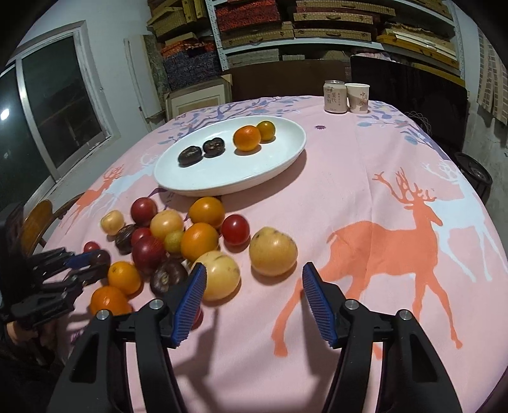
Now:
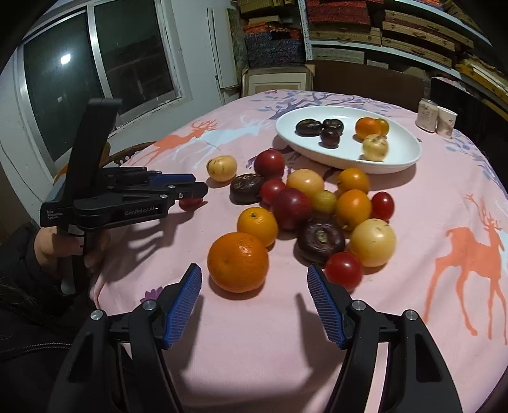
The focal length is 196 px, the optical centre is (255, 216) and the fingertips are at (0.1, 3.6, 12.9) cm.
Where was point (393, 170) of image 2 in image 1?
[265, 178]
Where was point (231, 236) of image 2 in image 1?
[98, 291]
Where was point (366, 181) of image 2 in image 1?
[216, 208]
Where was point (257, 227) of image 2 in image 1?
[117, 280]
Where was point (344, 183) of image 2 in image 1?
[192, 217]
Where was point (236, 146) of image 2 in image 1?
[131, 192]
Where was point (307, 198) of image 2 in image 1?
[159, 241]
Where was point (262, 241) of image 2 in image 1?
[122, 291]
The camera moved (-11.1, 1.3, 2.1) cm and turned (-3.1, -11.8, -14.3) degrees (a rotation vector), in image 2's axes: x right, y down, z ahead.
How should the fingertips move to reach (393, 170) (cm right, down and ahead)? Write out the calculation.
Match in image 1: (265, 178)
Lens distortion: too large to triangulate
Estimated depth ≈ 19.6 cm
Right of the camera ≈ 17.3 cm
Down from the camera ≈ -5.8 cm
From the fingertips = (right, down, depth) − fingertips = (17.3, -5.8, 19.6) − (0.1, 3.6, 12.9) = (17.2, -9.4, 6.7) cm
Between the fingers? no
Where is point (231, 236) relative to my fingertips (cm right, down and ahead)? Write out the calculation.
Match in image 1: (98, 291)
Lens distortion: too large to triangulate
Estimated depth ≈ 13.8 cm
Right of the camera = (x − centre x) × depth ÷ focal length = (231 − 255) × 13.8 ÷ 196 = -1.7 cm
Down from the camera = (y − centre y) × depth ÷ focal length = (236 − 216) × 13.8 ÷ 196 = 1.4 cm
From the fingertips = (right, down, depth) − fingertips = (-1.7, 1.4, 13.8) − (0.1, 3.6, 12.9) = (-1.8, -2.2, 0.9) cm
Between the fingers? no
